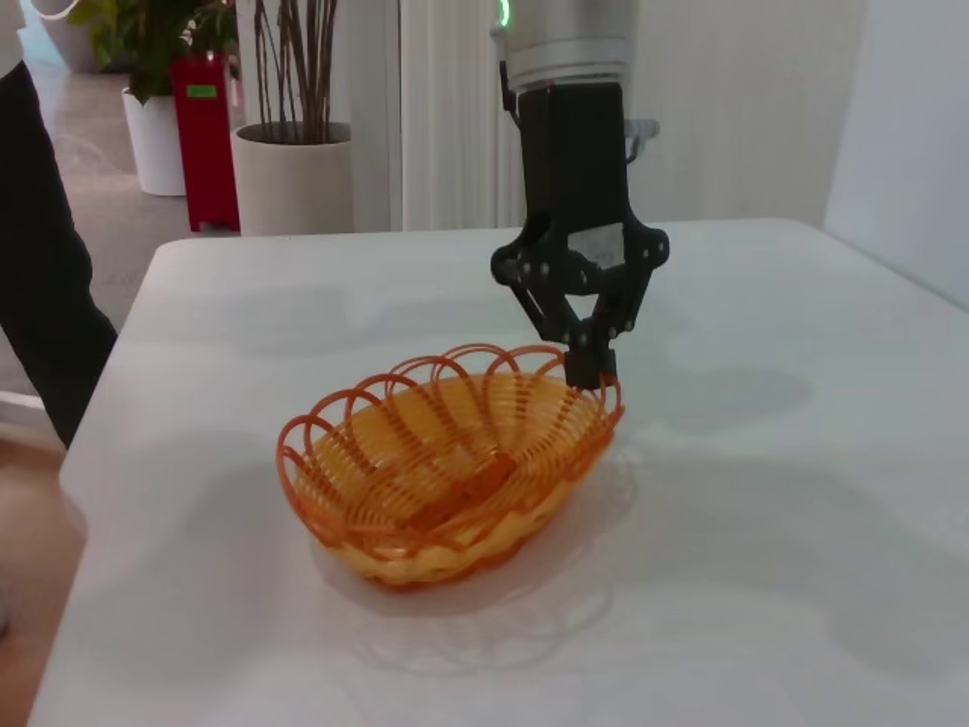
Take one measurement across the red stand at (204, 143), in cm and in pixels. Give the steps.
Physical size ≈ 54.9 cm
Endpoints: (197, 57), (212, 223)
Size in pixels = √((212 − 197)² + (223 − 57)²) = 167 px
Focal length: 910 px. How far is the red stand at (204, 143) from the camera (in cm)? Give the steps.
Depth = focal length × physical size ÷ size in pixels = 910 × 54.9 ÷ 167 = 299.2 cm
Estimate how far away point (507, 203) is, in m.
1.873
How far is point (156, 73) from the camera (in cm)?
310.7
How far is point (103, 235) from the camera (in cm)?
305.8
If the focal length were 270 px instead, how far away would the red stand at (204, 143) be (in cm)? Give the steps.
Depth = focal length × physical size ÷ size in pixels = 270 × 54.9 ÷ 167 = 88.8 cm
